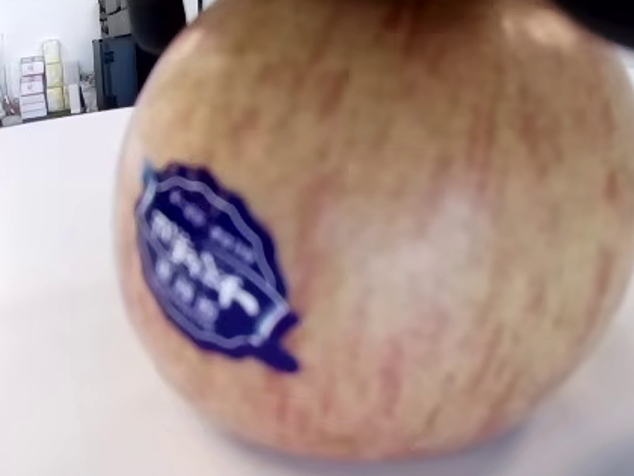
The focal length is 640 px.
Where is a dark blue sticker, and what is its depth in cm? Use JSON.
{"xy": [210, 266], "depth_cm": 7.0}
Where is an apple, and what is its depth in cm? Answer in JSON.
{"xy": [379, 210], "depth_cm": 6.6}
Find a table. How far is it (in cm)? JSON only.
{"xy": [2, 445], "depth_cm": 9.7}
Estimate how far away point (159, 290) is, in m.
0.08
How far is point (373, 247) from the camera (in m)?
0.07
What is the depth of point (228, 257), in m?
0.07
